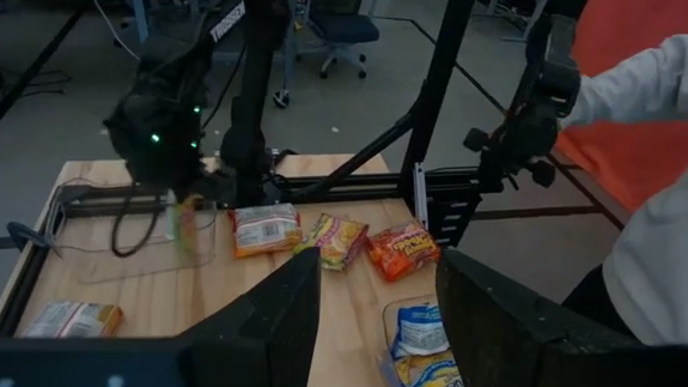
By my estimate, the black frame posts seen at (443,89) are 0.77 meters from the camera.
Of the two, the surface at (260,156) and the surface at (81,24), the one nearest the camera is the surface at (260,156).
The distance from the surface at (478,43) to the black frame posts seen at (443,89) is 4.48 meters.
The distance between the lens and the surface at (225,240) is 0.77 meters.
Straight-line distance, the surface at (260,156) to the surface at (81,24): 3.78 meters.
